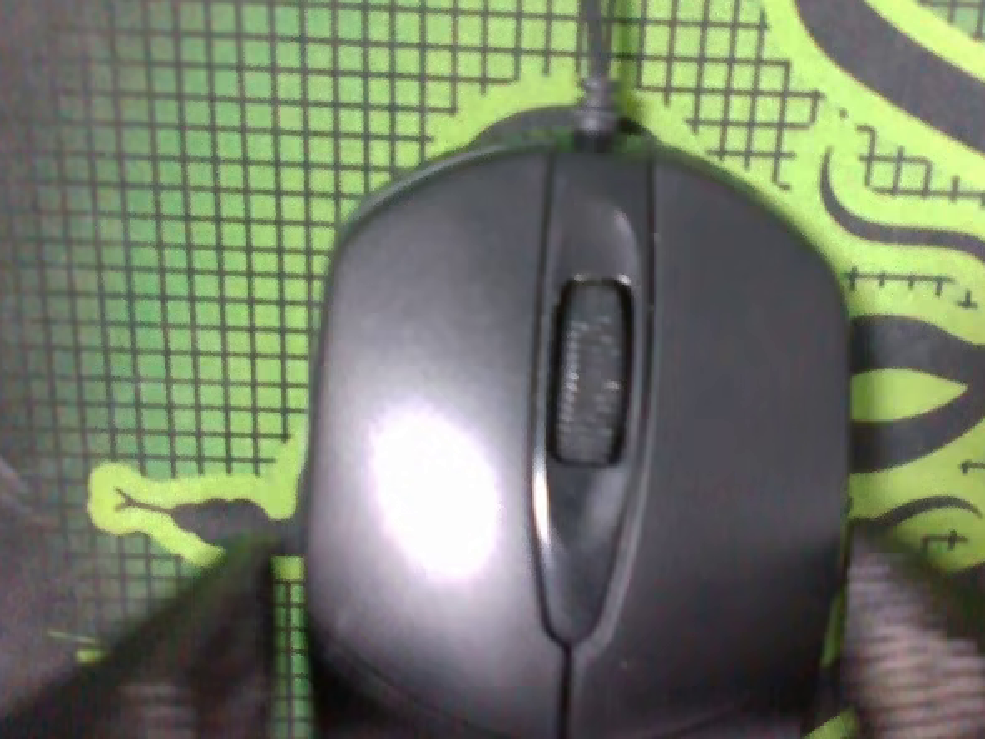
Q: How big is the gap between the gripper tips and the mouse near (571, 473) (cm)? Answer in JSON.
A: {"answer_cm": 2.5}
